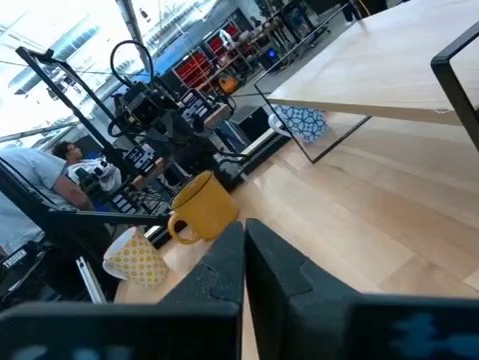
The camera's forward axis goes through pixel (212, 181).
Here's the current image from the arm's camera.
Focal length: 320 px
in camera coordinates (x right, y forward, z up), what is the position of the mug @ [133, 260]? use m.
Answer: -0.148, 0.601, -0.149
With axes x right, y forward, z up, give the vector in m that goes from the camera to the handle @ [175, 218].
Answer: -0.071, 0.618, -0.073
